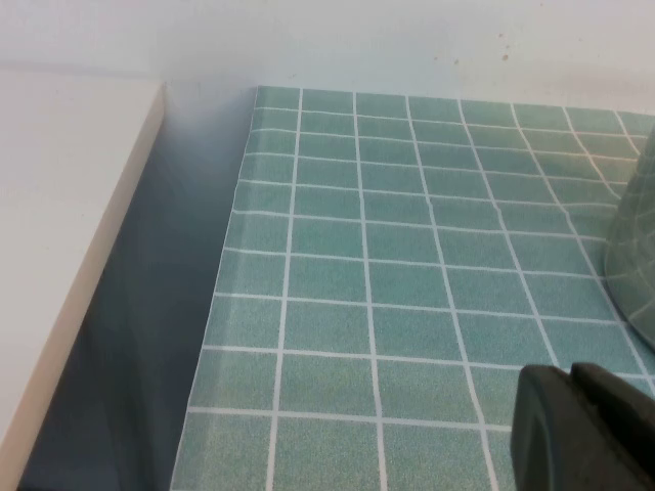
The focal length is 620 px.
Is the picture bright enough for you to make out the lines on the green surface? Yes, the lighting is bright enough to see the pale lines clearly.
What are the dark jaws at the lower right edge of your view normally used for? Gripping objects
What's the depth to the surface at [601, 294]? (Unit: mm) Looks like 372 millimeters.
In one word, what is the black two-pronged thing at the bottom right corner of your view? Gripper
